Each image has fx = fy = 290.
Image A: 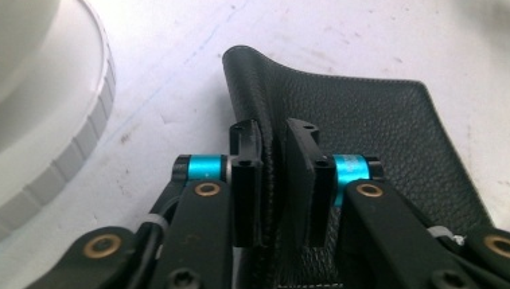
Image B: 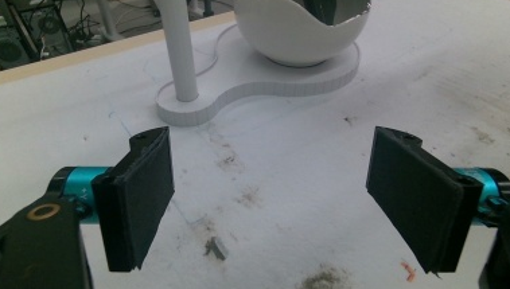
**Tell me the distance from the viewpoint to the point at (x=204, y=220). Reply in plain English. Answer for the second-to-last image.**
Looks like 60 millimetres.

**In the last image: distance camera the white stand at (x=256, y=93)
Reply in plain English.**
The camera is 293 millimetres from the white stand at (x=256, y=93).

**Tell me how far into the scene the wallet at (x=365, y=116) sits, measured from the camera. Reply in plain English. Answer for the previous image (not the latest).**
136 millimetres, roughly.

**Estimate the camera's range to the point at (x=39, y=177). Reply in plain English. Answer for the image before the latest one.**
Estimated at 92 millimetres.

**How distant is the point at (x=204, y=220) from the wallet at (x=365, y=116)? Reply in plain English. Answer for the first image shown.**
Roughly 102 millimetres.

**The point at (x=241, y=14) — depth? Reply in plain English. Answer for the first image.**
The camera is 186 millimetres from the point at (x=241, y=14).

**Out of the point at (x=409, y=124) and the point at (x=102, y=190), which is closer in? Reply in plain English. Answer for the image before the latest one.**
The point at (x=102, y=190), it seems.

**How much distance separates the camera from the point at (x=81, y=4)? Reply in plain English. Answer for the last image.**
Roughly 2039 millimetres from the viewpoint.

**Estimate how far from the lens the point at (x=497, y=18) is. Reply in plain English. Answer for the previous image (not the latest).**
283 millimetres.

